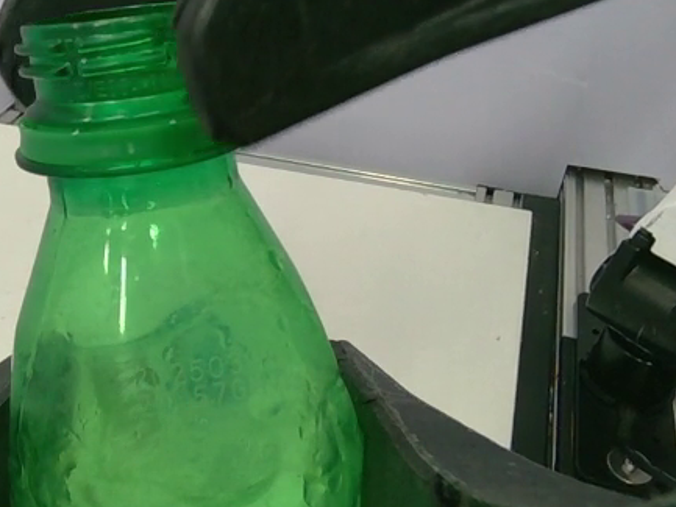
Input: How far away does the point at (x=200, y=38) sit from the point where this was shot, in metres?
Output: 0.063 metres
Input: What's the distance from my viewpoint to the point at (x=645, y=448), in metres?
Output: 0.538 metres
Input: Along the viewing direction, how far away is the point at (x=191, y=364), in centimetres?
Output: 8.1 centimetres
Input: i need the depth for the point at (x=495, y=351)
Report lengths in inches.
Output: 24.1 inches
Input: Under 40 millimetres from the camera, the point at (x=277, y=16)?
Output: no
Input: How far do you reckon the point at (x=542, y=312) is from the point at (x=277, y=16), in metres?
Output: 0.622 metres
